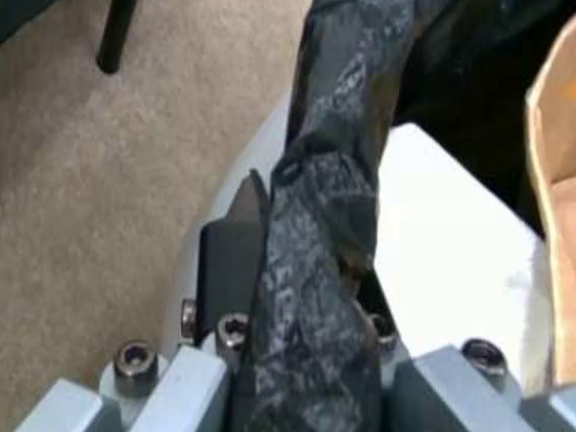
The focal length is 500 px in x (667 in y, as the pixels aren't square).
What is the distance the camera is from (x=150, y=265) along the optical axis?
47.4 cm

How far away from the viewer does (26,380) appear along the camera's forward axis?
0.38 m

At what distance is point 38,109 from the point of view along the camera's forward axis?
0.47 meters

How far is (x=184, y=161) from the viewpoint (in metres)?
0.54

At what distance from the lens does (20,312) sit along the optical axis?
39.6 centimetres

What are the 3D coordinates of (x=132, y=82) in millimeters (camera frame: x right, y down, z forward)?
(-174, -112, 536)

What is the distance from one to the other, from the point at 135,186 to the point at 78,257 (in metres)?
0.09

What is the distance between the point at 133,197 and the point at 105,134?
0.06 metres

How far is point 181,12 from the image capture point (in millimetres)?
612

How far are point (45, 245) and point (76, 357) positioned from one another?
82mm

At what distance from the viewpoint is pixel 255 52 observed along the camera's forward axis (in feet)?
2.15

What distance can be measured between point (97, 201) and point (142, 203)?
4.5cm

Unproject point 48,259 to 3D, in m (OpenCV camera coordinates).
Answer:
(-0.214, 0.029, 0.422)

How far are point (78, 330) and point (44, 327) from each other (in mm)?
28

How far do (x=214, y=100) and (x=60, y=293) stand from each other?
10.05 inches

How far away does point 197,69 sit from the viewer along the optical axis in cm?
59.4

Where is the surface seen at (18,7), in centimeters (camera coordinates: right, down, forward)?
(-15.3, -8.9, 26.5)

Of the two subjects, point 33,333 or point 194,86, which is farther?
point 194,86

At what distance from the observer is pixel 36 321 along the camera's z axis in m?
0.40
